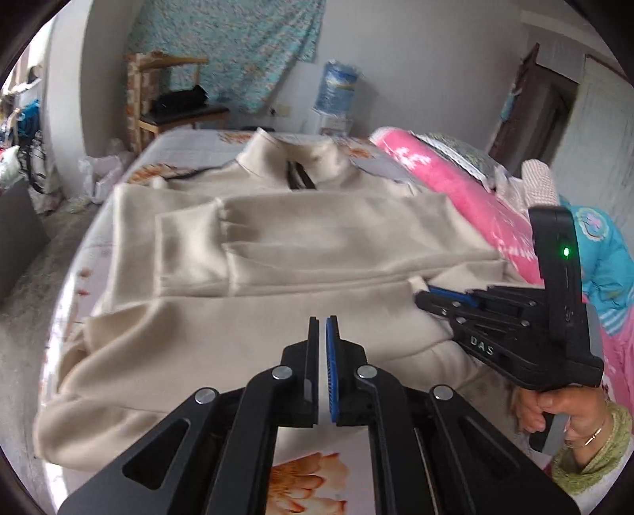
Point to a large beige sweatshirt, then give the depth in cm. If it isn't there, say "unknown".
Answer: (301, 246), 23 centimeters
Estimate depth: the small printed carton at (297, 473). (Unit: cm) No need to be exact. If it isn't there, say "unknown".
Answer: unknown
